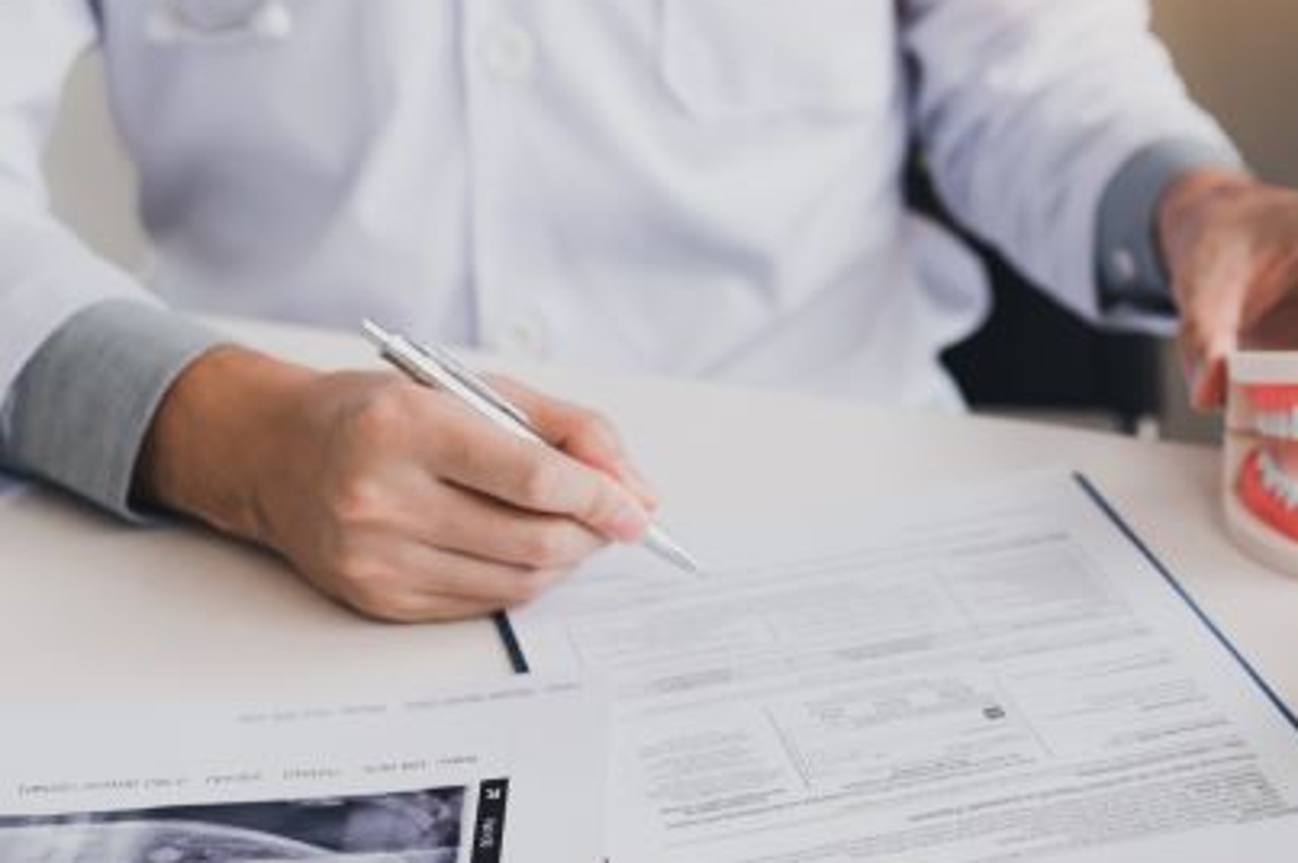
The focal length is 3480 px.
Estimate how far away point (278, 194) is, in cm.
146.6
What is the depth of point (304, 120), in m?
1.441
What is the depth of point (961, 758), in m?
1.047
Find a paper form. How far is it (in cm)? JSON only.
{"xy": [932, 751], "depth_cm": 105.1}
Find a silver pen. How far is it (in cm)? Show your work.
Position in the image: (491, 410)
Opposite edges: (365, 320), (700, 568)
Apparent size = sqrt((700 - 365)**2 + (568 - 320)**2) = 417 px
True size ~ 13.7 cm
Depth = focal length * true size / apparent size = 3480 * 13.7 / 417 = 114.3 cm
